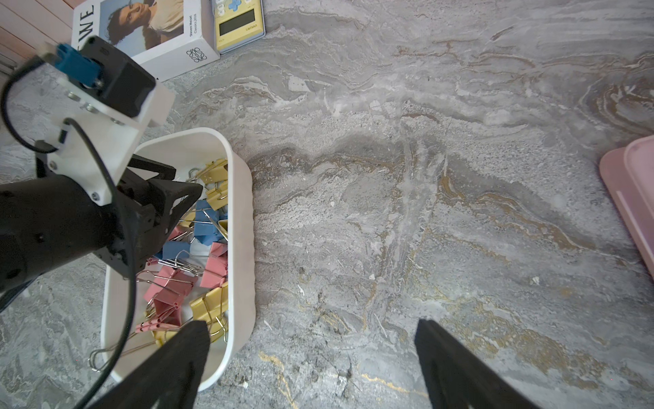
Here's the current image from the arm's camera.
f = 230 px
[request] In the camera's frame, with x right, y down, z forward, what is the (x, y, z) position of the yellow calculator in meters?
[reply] (-0.116, -0.265, 0.347)
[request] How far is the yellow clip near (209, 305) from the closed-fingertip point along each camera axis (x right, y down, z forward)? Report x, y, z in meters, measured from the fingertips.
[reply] (-0.120, 0.062, 0.169)
